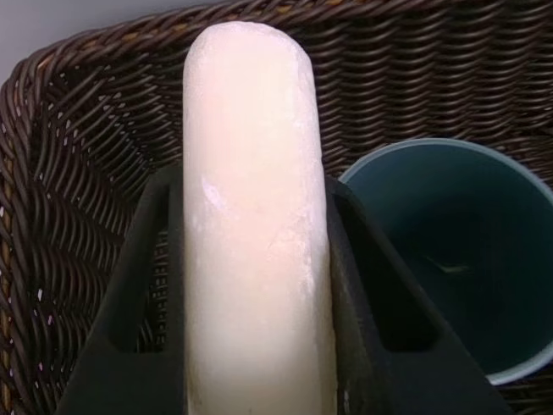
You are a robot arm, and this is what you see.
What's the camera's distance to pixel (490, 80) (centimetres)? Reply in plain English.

That's 26.0 centimetres.

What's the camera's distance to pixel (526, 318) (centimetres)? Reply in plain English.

That's 17.5 centimetres.

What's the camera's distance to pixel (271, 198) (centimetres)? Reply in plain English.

That's 15.0 centimetres.

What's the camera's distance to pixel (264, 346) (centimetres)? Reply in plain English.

That's 13.9 centimetres.

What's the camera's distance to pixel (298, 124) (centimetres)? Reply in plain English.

That's 16.0 centimetres.

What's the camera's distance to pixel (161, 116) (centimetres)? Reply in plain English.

That's 23.9 centimetres.

